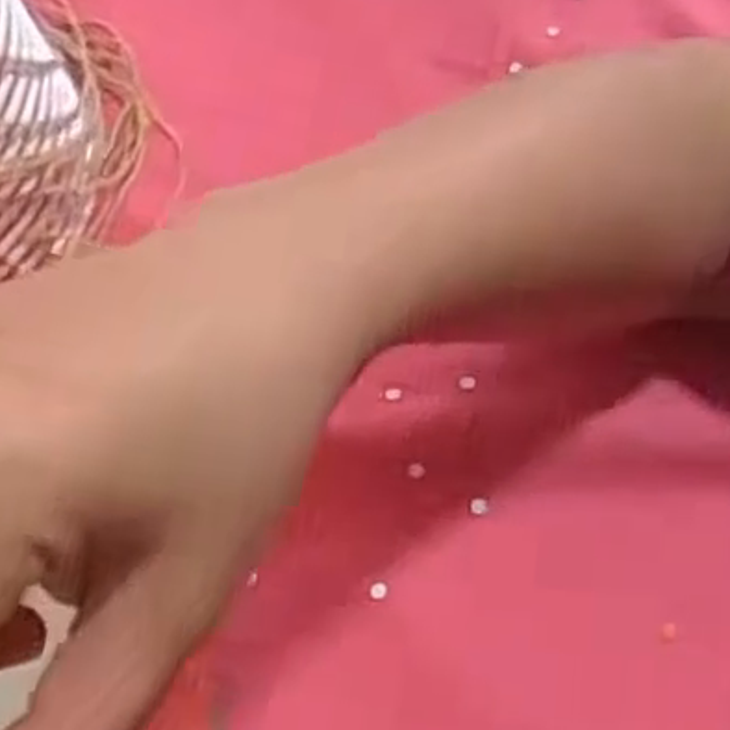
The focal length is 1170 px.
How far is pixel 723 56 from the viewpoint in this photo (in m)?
0.345

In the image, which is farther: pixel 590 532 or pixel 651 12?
pixel 651 12

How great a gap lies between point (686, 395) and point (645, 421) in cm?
1.5

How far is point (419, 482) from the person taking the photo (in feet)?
1.248

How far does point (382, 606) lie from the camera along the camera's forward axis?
0.369 metres

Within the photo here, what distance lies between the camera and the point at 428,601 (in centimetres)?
37.0

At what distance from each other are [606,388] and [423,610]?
0.301ft

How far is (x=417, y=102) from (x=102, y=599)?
1.050 feet

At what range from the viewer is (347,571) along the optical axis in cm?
37.5

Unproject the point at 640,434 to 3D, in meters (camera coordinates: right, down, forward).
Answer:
(0.089, 0.023, 0.371)

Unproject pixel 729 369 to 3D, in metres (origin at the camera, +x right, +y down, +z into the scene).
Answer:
(0.117, 0.002, 0.365)

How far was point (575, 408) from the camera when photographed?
1.231 feet

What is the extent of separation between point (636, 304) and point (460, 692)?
133 millimetres

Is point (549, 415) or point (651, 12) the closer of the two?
point (549, 415)

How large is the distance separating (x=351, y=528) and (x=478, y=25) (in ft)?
0.713

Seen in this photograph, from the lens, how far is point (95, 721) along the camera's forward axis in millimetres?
196

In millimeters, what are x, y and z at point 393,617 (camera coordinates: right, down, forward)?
(10, 79, 368)

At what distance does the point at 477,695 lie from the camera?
36.0 centimetres

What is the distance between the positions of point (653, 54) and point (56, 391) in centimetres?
23.5

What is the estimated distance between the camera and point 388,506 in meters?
0.380
